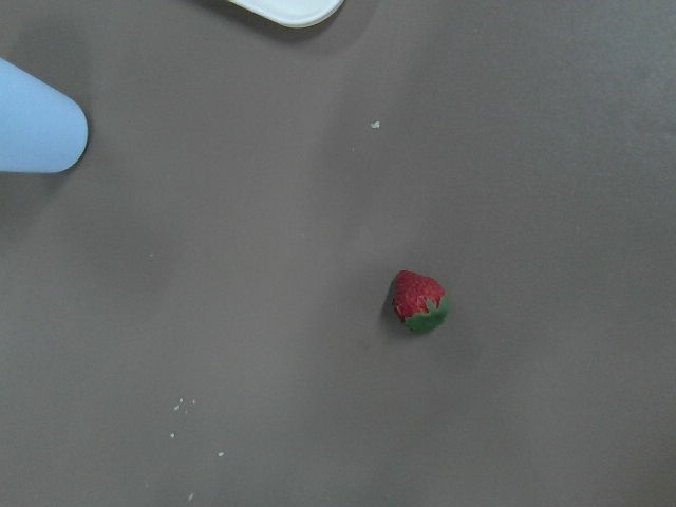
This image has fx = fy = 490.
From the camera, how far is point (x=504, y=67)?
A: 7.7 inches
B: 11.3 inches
B: 11.3 inches
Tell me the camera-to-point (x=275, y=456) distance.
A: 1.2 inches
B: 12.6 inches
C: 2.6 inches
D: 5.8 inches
B: 12.6 inches
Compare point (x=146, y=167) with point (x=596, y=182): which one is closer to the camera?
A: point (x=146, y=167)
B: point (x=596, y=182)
B: point (x=596, y=182)
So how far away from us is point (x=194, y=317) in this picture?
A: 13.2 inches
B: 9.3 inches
A: 13.2 inches
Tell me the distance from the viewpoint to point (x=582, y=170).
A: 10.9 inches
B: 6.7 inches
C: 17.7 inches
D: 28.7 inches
A: 10.9 inches
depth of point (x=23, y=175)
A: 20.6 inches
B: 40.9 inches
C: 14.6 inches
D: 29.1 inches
C: 14.6 inches
